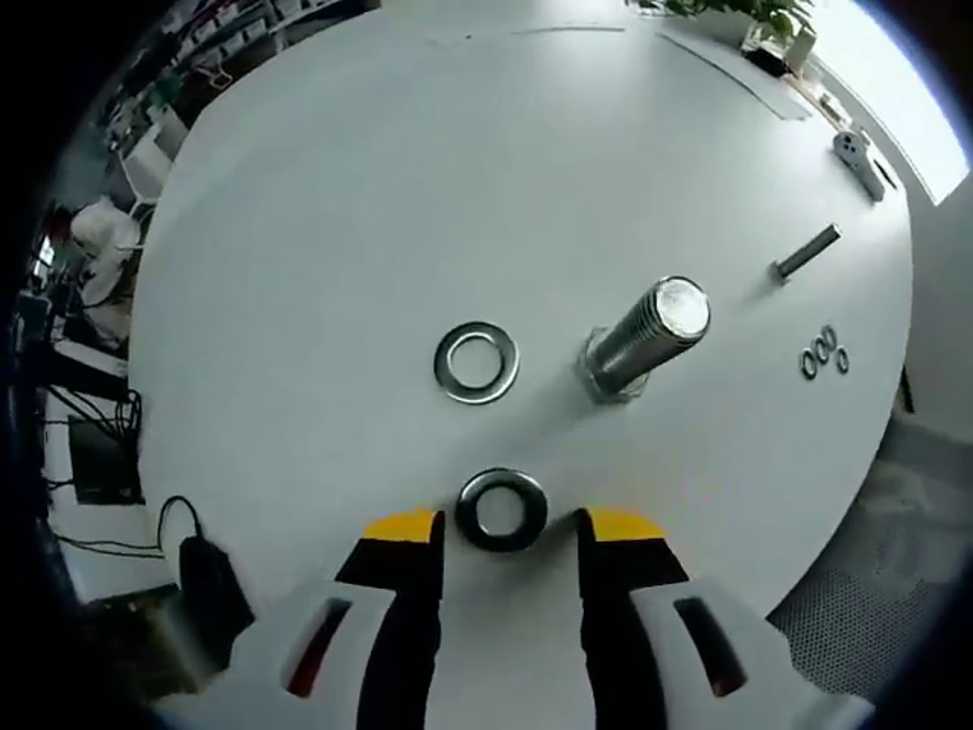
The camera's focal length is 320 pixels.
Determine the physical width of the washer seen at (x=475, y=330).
Around 3.7 cm, I'd say.

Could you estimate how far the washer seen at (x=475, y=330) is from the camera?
Somewhere near 14.1 cm.

